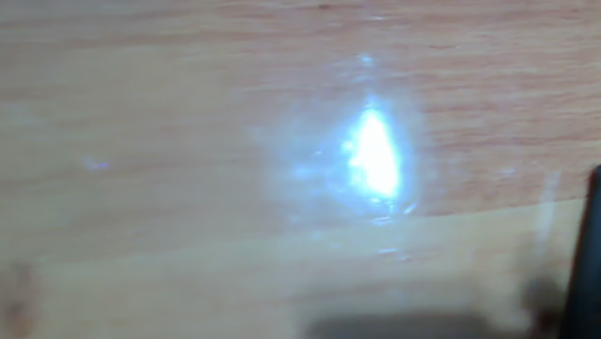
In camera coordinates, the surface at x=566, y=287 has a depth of 34.5 cm.
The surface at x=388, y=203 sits 35.4 cm from the camera.
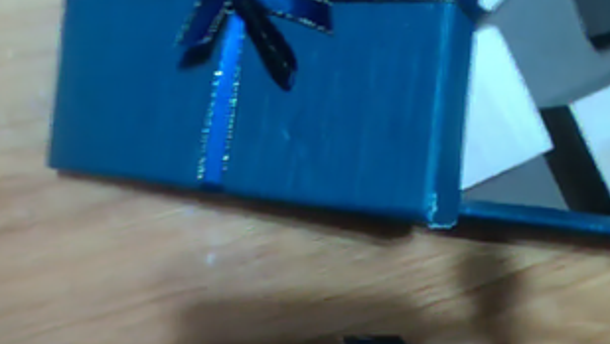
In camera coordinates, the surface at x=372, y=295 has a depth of 38.3 cm.
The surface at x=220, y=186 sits 31.0 cm from the camera.
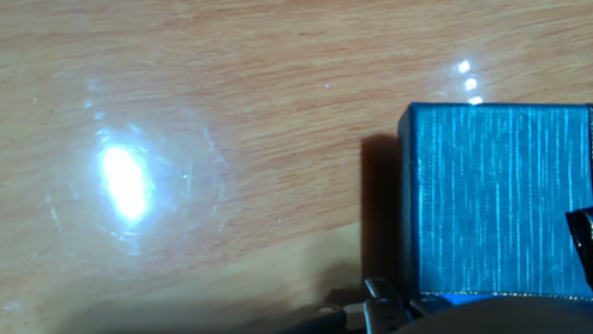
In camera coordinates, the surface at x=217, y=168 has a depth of 24.0 cm.
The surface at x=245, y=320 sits 23.6 cm from the camera.
